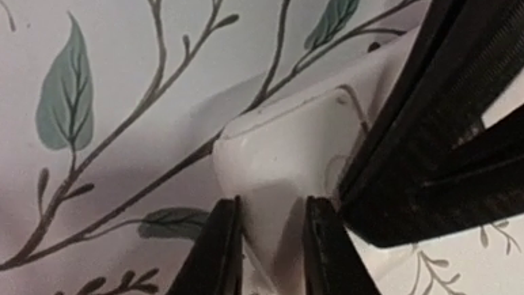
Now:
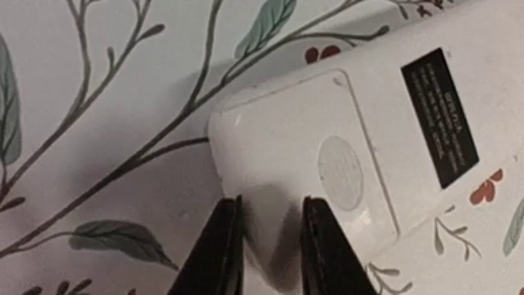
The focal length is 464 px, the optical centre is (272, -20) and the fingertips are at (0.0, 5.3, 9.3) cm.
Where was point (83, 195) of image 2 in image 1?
[155, 181]
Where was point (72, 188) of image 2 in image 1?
[144, 174]
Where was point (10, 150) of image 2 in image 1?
[80, 135]
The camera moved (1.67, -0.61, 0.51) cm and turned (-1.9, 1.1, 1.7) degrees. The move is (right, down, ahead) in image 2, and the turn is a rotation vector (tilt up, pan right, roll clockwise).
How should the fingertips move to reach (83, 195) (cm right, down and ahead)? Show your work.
Same point in image 1: (155, 181)
Lens distortion: too large to triangulate
Depth by eye ≈ 9.7 cm
Right of the camera ≈ -4.5 cm
Down from the camera ≈ 5.1 cm
From the fingertips = (right, down, depth) - fingertips = (-4.5, 5.1, 9.7) - (0.0, 5.3, 9.3) = (-4.5, -0.2, 0.4) cm
Is that point where the fingertips would close? maybe
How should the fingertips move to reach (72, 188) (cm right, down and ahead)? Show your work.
Same point in image 1: (144, 174)
Lens distortion: too large to triangulate
Depth by eye ≈ 9.6 cm
Right of the camera ≈ -4.8 cm
Down from the camera ≈ 5.0 cm
From the fingertips = (right, down, depth) - fingertips = (-4.8, 5.0, 9.6) - (0.0, 5.3, 9.3) = (-4.8, -0.3, 0.3) cm
Is that point where the fingertips would close? maybe
